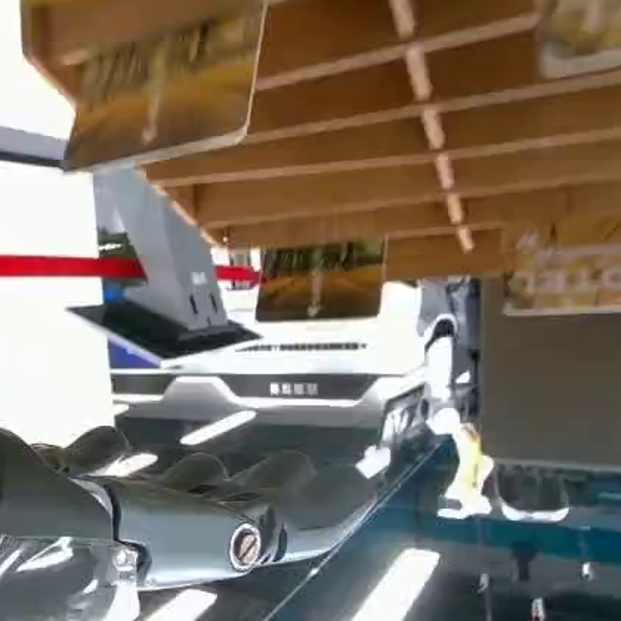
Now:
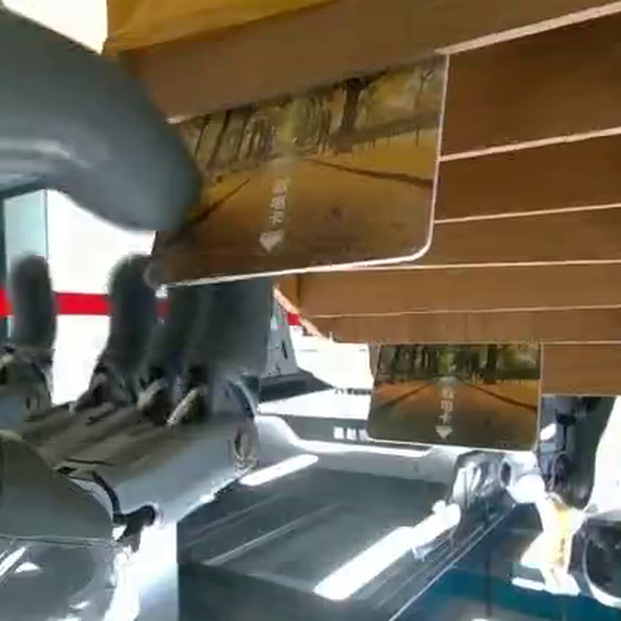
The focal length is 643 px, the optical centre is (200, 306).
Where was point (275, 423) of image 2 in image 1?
[214, 382]
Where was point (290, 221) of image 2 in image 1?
[161, 121]
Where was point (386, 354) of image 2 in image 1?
[271, 255]
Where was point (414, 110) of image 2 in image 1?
[243, 40]
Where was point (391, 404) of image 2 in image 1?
[274, 294]
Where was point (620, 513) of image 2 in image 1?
hidden
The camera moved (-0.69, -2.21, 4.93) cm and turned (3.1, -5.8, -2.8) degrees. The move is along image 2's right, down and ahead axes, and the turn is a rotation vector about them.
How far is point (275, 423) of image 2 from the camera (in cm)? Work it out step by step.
Same point in image 1: (214, 382)
Lens distortion: small
Without the rotation = (214, 382) rotated by (-3.1, 5.8, 2.8) degrees = (275, 420)
Parallax in y = 420 - 423 = -3 px, too small to triangulate
Depth ~ 894.7 cm
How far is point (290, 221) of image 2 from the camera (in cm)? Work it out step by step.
Same point in image 1: (161, 121)
Lens distortion: small
Without the rotation = (161, 121) rotated by (-3.1, 5.8, 2.8) degrees = (234, 158)
Parallax in y = 158 - 221 = -63 px
Pixels from centre = 158 - 306 = -148 px
Depth = (focal length * move down - pixels from centre * move ahead) / parallax = (643 * (-2.21) - (-148) * 4.93) / (-63) = (-1421.03 - (-729.64)) / (-63) = -691.39 / (-63) = 11.0 cm
